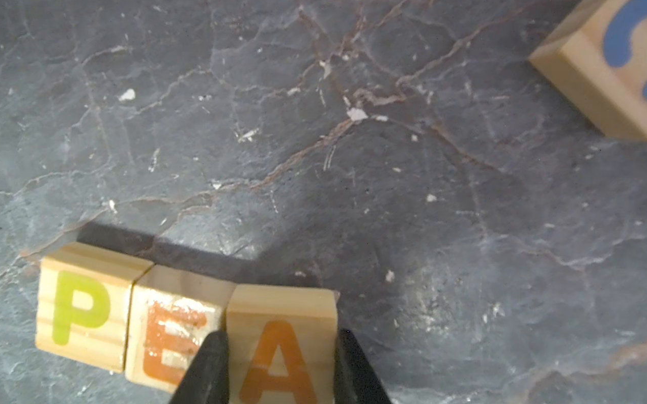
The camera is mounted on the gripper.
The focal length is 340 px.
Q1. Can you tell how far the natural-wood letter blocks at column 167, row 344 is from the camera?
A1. 4.0 inches

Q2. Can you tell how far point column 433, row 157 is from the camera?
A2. 4.1 inches

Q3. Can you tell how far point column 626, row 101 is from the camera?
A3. 3.5 inches

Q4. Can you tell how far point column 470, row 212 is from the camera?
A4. 4.3 inches

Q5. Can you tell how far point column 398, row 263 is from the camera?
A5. 4.4 inches

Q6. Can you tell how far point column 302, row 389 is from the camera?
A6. 3.8 inches

